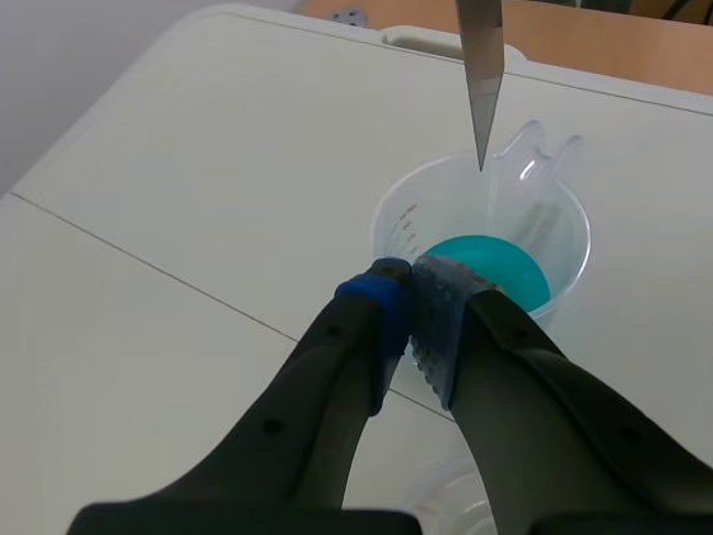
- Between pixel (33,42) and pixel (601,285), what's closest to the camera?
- Pixel (601,285).
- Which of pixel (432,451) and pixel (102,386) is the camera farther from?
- Pixel (102,386).
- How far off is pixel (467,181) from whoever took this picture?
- ~256 millimeters.
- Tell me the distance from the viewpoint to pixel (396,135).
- ~373 millimeters.
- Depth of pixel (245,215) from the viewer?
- ~364 millimeters.
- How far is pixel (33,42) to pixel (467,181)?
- ~492 millimeters.
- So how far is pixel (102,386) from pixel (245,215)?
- ~146 millimeters.
